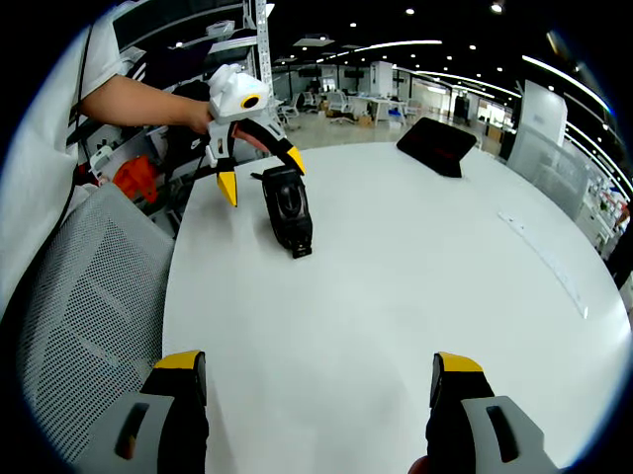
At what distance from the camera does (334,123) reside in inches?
148.60

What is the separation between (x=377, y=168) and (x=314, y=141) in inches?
113.05

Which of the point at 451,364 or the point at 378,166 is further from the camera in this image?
the point at 378,166

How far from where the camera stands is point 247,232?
29.1cm

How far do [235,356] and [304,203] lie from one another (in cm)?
18.1

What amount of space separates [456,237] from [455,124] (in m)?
5.632

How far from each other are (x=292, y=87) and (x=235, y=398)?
19.831ft

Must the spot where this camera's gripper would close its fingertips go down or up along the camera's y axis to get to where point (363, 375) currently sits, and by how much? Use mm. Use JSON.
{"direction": "down", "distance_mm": 43}

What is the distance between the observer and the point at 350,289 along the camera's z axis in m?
0.214

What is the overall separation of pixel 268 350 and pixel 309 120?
4880 mm

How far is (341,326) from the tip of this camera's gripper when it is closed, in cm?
6.3

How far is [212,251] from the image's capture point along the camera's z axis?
26.7cm

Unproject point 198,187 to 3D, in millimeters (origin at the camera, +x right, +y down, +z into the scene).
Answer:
(-296, -156, 433)

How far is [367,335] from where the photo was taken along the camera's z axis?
0.177 meters

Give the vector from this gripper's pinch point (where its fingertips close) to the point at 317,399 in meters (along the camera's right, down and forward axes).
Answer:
(-0.005, 0.057, 0.012)

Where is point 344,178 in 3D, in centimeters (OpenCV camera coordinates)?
(5.0, -14.4, 39.6)

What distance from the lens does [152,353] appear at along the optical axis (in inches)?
6.40

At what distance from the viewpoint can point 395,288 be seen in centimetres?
21.1

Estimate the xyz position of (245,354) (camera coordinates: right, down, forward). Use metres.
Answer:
(-0.067, 0.094, 0.166)

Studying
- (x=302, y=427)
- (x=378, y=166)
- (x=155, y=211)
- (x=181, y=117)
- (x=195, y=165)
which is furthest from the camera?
(x=155, y=211)

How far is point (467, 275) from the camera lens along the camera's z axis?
215 mm

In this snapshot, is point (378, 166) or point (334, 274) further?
point (378, 166)

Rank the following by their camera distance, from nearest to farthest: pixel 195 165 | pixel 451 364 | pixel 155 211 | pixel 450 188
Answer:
1. pixel 451 364
2. pixel 450 188
3. pixel 195 165
4. pixel 155 211

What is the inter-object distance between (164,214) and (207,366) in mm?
1359

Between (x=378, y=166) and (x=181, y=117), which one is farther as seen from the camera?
(x=378, y=166)

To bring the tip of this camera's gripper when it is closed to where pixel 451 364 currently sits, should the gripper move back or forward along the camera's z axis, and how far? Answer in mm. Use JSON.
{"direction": "back", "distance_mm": 43}

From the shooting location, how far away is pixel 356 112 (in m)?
3.845
